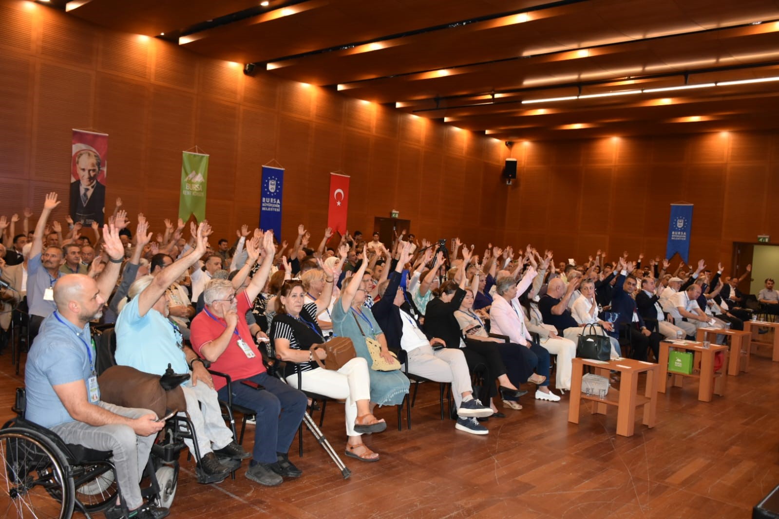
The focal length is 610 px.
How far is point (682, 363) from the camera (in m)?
6.590
